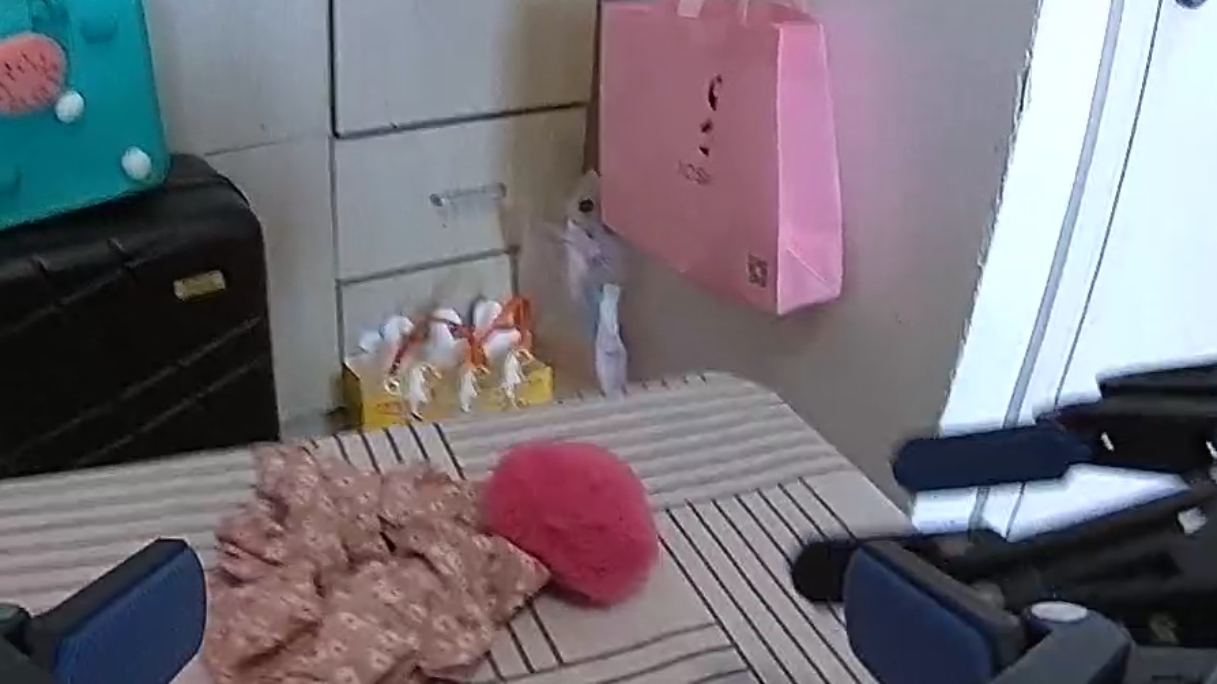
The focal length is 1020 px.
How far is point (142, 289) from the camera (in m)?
0.870
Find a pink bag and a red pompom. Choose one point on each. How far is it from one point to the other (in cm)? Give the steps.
Pink bag: pixel (716, 111), depth ≈ 93.2 cm
Red pompom: pixel (565, 504), depth ≈ 31.4 cm
Gap across the image ≈ 30.3 cm
Depth gap = 93.2 - 31.4 = 61.8 cm
Distance = √(gap across the image² + depth gap²) = √(30.3² + 61.8²) = 68.8 cm
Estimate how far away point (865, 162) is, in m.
0.859
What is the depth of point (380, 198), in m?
1.214
